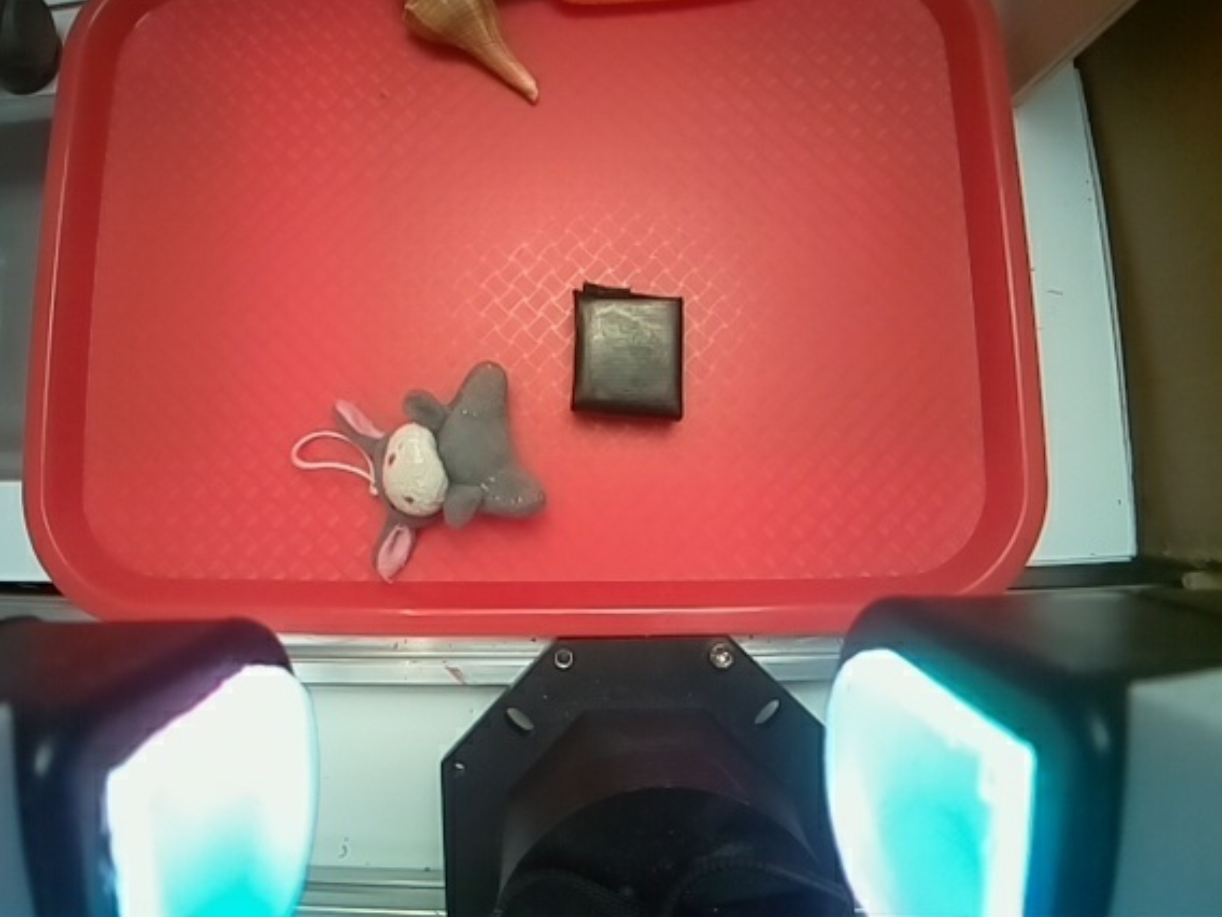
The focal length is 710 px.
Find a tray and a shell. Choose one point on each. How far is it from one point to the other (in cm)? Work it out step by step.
Tray: at (278, 207), depth ≈ 30.7 cm
Shell: at (457, 11), depth ≈ 29.0 cm
Difference across the image ≈ 11.1 cm
Depth difference = 30.7 - 29.0 = 1.7 cm
Straight-line distance = √(difference across the image² + depth difference²) = √(11.1² + 1.7²) = 11.2 cm
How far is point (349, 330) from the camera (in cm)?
30.0
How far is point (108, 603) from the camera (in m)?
0.281
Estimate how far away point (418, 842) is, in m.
0.279
